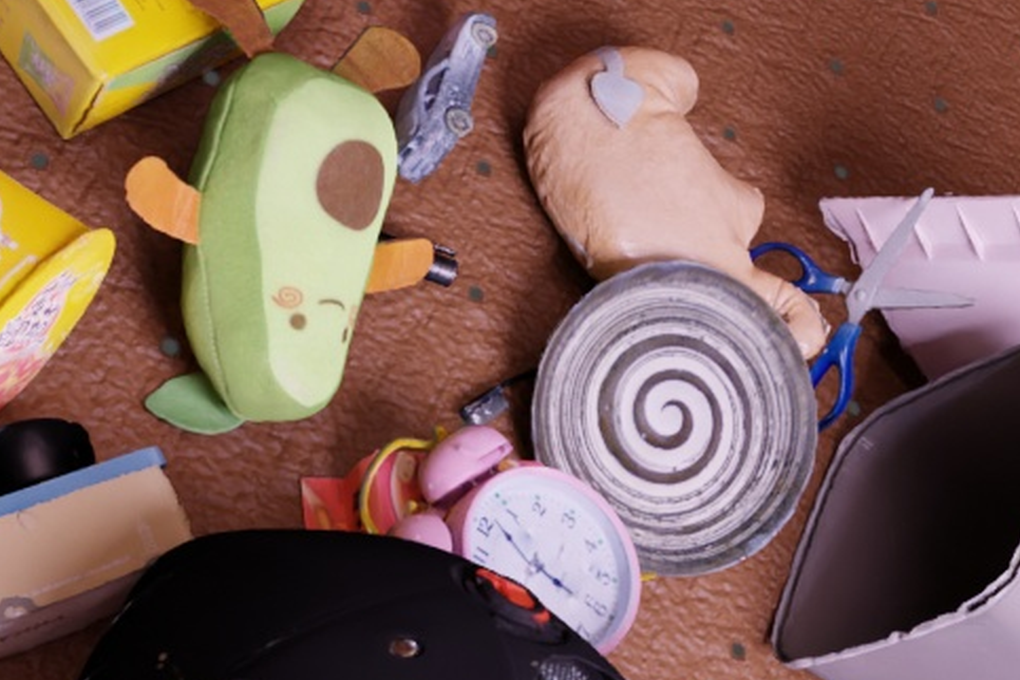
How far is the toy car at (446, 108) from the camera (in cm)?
115.2
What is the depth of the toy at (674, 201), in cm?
116.4
